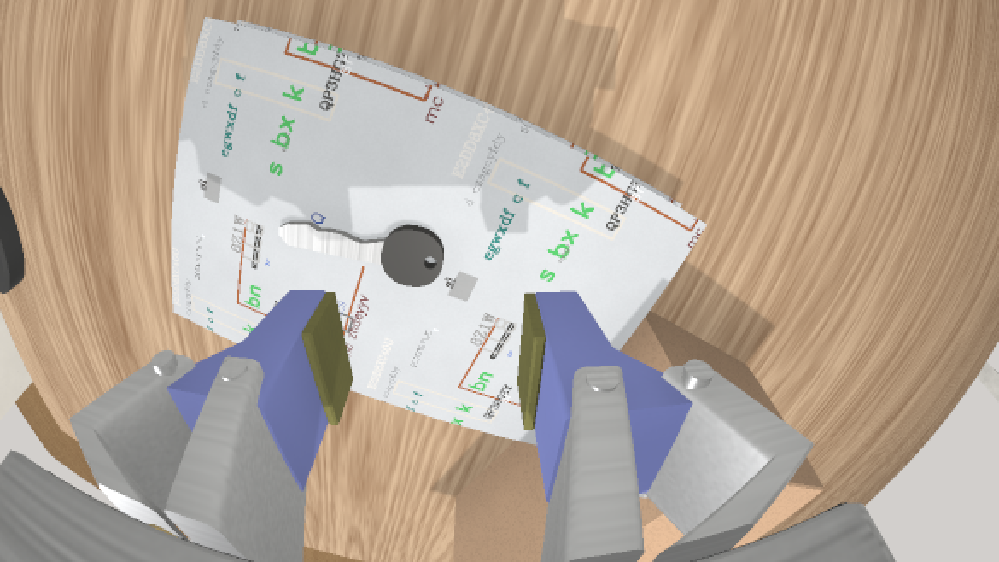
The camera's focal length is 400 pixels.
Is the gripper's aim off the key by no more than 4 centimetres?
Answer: Yes.
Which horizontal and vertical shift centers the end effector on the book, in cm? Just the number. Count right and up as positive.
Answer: -1.8, 2.4
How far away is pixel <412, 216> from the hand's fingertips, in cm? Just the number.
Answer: 4.6
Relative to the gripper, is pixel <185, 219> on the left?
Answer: Yes.
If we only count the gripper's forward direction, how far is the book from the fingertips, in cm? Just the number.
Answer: 4.3
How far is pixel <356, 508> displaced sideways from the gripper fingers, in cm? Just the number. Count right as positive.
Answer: -7.8
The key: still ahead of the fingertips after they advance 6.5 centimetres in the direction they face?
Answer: No.
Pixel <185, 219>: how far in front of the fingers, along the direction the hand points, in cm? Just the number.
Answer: 4.5
